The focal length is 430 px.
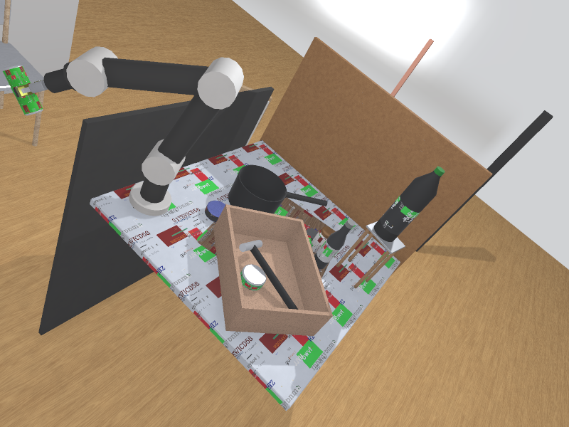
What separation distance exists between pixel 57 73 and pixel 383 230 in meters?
1.113

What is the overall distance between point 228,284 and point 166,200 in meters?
0.379

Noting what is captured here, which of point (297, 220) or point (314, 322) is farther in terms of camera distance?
point (297, 220)

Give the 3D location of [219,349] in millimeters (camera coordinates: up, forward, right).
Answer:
(-720, 2252, -344)

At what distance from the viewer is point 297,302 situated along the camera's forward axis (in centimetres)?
142.4

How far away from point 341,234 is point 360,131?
514 mm

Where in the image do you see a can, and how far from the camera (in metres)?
(214, 210), 1.501 metres

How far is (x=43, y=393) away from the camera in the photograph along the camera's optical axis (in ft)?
5.717

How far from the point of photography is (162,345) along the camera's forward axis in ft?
6.965

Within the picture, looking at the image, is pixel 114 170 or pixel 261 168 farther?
pixel 261 168

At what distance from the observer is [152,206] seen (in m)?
1.378

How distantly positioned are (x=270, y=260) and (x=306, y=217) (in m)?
0.353

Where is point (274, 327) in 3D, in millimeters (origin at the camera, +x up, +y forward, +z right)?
(-336, 1263, -31)

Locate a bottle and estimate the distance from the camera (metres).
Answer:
(333, 245), 1.519 metres

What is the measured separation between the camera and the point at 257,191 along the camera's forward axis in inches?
68.92

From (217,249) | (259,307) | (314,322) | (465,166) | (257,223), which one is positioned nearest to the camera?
(259,307)

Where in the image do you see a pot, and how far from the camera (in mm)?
(263, 189), 1742 mm

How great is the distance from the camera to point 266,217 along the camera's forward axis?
1.488 metres

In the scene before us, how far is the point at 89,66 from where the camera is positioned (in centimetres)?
111.2

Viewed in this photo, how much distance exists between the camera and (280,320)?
1243 mm
